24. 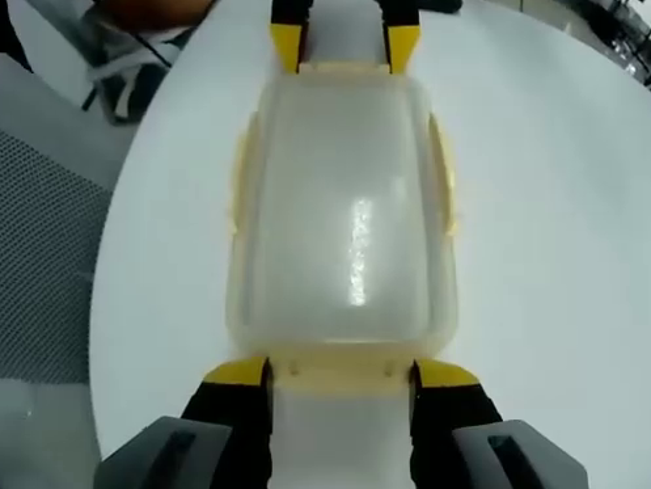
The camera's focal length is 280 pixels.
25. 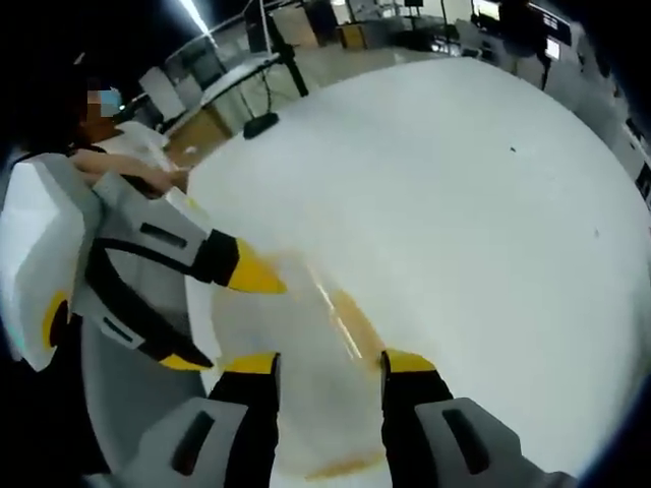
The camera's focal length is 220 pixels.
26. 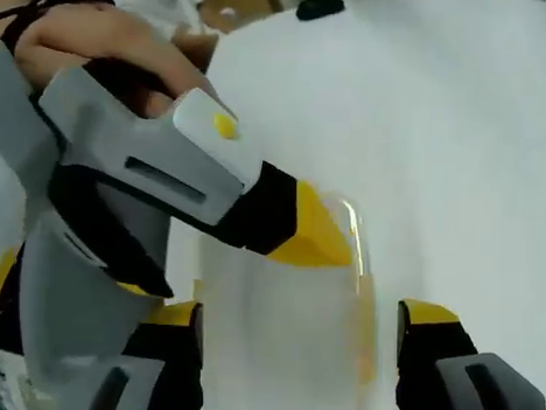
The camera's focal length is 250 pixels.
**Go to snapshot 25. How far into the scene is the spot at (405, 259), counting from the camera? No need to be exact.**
Depth: 217 mm.

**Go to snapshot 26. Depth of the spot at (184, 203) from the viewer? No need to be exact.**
It's 72 mm away.

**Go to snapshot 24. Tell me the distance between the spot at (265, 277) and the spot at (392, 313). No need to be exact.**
Close to 64 mm.

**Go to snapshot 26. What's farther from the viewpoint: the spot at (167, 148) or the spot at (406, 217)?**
The farther one is the spot at (406, 217).

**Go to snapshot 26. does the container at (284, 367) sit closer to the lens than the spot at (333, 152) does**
Yes

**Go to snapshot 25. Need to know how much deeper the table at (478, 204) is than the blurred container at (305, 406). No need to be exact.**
My estimate is 42 mm.

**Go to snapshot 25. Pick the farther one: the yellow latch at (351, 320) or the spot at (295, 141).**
Looks like the spot at (295, 141).

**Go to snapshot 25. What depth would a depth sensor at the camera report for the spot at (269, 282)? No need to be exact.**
Looks like 128 mm.

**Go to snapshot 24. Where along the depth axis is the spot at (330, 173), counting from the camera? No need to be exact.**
I'd say 145 mm.

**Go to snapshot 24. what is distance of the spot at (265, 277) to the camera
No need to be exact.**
That's 135 mm.

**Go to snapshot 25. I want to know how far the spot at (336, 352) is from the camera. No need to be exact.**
Depth: 194 mm.

